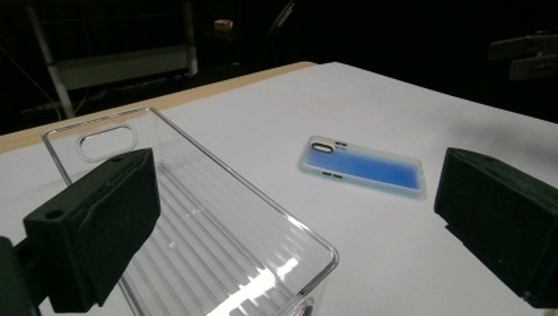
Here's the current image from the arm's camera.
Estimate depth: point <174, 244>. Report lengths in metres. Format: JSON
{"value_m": 0.25}

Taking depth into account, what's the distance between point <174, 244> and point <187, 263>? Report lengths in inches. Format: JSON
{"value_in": 1}

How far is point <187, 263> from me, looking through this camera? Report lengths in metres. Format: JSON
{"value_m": 0.23}

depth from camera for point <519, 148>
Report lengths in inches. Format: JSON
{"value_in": 17}

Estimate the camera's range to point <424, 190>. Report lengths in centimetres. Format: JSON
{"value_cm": 33}

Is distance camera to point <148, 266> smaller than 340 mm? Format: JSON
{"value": true}

